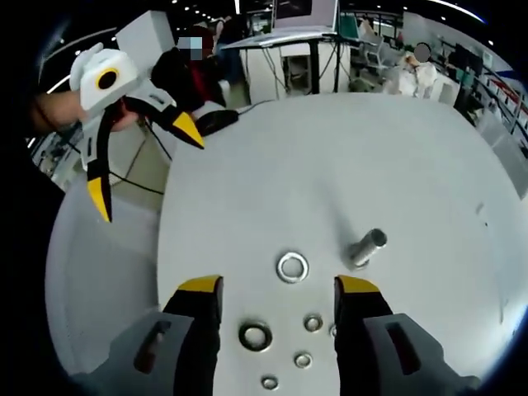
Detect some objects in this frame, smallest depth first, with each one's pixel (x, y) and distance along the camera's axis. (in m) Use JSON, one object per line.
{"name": "metal bolt", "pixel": [359, 254], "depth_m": 0.140}
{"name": "silver metal ring", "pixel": [313, 322], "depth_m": 0.145}
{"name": "silver metal ring", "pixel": [294, 255], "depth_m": 0.188}

